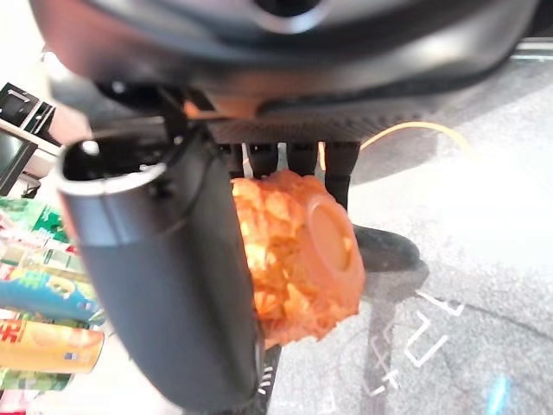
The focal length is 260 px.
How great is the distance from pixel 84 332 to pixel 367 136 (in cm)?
47.6

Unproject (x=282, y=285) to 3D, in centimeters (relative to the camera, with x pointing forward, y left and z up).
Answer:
(9.6, -0.3, -2.6)

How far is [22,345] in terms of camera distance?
33.6 centimetres

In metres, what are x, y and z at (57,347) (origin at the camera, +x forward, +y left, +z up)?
(0.362, 0.304, -0.182)

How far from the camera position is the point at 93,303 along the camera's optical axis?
405mm

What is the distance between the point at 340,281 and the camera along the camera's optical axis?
0.340 feet

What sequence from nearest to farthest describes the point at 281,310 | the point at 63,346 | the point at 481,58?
1. the point at 481,58
2. the point at 281,310
3. the point at 63,346

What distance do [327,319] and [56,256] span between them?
1.582 feet

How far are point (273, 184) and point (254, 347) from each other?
6.4cm

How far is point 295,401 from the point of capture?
0.621 ft

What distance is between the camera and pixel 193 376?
69 mm

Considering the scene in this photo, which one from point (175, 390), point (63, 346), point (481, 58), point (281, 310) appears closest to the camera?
point (481, 58)

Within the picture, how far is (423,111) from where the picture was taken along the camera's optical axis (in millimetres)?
60

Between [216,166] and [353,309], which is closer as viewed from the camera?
[216,166]

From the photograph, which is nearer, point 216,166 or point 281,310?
point 216,166

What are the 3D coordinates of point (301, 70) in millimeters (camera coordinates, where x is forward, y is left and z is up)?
(50, -5, 28)

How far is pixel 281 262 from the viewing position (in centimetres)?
10.0

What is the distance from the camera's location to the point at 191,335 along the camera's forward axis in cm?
6.4

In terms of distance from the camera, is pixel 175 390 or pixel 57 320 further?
pixel 57 320

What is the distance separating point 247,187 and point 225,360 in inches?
2.72

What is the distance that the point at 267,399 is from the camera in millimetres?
207

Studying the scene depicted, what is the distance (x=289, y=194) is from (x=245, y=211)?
0.02 metres

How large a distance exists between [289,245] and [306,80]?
6.3cm
